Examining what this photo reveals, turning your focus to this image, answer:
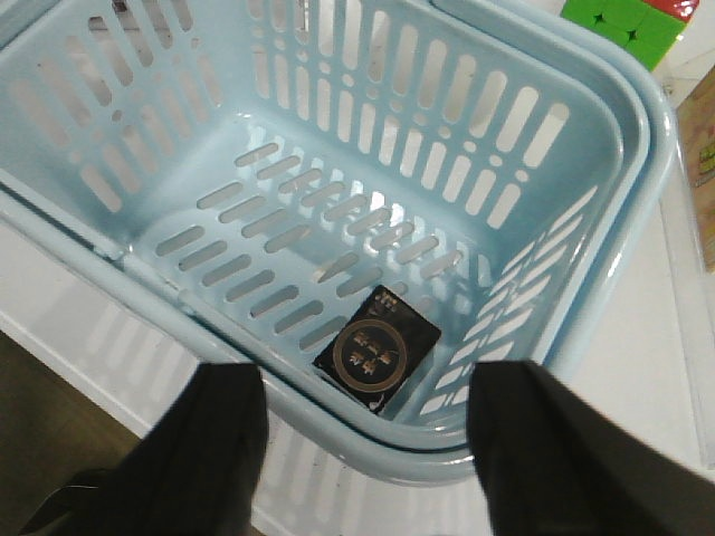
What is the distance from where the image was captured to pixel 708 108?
437 mm

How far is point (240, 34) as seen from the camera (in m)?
0.392

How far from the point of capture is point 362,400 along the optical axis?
351 millimetres

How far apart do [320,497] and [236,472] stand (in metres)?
0.300

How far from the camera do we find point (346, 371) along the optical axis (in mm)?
357

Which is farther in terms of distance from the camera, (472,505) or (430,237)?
(430,237)

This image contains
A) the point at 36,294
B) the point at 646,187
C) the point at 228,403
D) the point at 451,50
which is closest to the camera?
the point at 228,403

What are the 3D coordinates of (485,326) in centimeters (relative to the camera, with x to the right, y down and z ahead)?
(8.1, 4.4, 34.1)

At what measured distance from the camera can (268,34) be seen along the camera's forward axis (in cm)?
38.6

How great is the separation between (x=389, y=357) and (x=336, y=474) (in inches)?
3.32

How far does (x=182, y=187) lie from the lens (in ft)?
1.421

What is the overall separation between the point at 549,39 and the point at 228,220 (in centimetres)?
25.9

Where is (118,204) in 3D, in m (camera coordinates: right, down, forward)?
(-0.169, -0.036, 0.398)

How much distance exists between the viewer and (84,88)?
0.324 m

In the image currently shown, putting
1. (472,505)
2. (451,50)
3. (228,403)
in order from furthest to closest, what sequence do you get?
(472,505), (451,50), (228,403)

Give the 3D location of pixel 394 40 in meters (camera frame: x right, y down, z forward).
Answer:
(0.024, -0.126, 0.326)

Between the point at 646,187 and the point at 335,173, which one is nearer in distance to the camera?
the point at 646,187

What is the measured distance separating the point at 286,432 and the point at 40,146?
232 mm

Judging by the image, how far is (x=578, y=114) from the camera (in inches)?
11.36

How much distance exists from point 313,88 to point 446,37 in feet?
0.418

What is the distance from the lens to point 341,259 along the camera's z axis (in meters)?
0.418

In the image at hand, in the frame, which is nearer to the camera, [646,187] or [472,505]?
[646,187]

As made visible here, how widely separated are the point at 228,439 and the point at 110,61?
309mm
